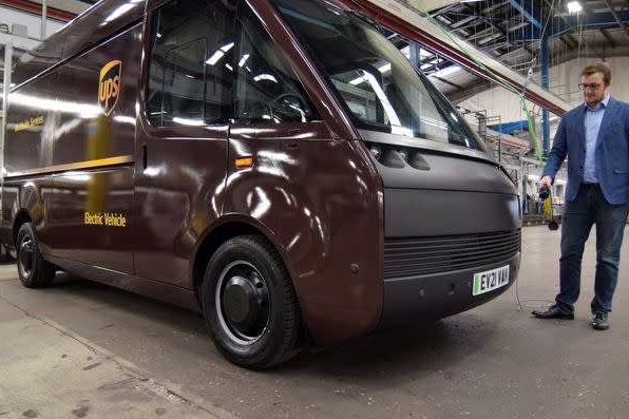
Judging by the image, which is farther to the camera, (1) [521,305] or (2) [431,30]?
(2) [431,30]

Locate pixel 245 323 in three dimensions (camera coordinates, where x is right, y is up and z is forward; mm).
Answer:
(-310, -506, 1920)

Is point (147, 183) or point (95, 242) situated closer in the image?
point (147, 183)

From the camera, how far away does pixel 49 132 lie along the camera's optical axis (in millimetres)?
3477

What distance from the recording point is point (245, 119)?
1.92 m

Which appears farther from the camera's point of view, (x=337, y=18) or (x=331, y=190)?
(x=337, y=18)

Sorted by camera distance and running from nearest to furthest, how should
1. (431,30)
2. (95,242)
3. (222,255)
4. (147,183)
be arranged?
1. (222,255)
2. (147,183)
3. (95,242)
4. (431,30)

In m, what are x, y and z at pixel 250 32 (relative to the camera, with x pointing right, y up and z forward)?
(-0.30, 0.83, 1.96)

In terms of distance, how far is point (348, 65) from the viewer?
1.98 metres

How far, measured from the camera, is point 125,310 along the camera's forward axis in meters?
3.05

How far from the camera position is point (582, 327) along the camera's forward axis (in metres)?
2.74

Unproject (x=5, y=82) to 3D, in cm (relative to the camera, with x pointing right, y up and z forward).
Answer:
(-381, 156, 511)

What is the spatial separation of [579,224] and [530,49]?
703 inches

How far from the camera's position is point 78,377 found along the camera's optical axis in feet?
6.02

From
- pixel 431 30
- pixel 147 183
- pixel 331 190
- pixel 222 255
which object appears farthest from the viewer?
pixel 431 30

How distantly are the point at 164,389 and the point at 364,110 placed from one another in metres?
1.40

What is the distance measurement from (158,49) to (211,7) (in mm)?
469

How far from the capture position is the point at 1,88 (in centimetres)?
695

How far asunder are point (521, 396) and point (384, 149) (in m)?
1.10

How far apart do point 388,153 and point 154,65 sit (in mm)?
1536

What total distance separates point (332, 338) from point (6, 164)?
428 centimetres

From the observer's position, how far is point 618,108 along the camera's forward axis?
8.71 ft

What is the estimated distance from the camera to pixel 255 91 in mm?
1918
